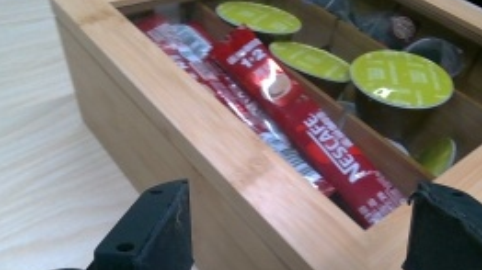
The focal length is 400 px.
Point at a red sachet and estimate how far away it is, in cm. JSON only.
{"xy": [372, 197], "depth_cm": 18.1}
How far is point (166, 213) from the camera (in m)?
0.084
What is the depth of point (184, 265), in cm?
9.6
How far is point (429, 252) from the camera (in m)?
0.090
